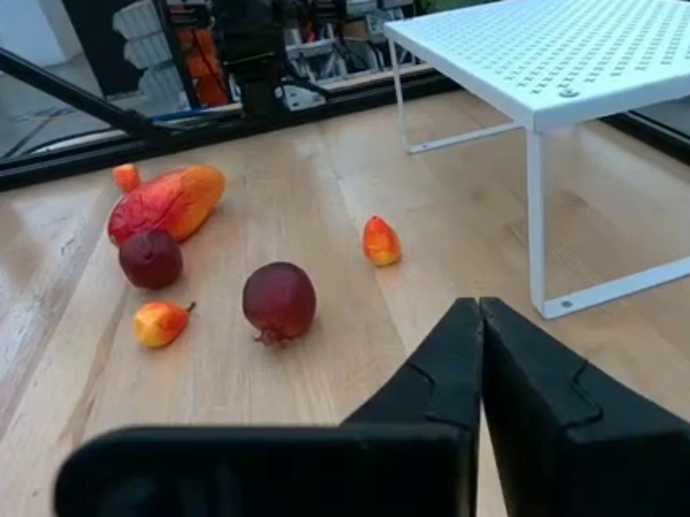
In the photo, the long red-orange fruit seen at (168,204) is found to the left of the gripper.
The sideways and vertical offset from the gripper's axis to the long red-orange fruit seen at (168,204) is 224 mm to the left and 77 mm down.
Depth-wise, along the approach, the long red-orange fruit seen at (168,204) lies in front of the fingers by 318 mm.
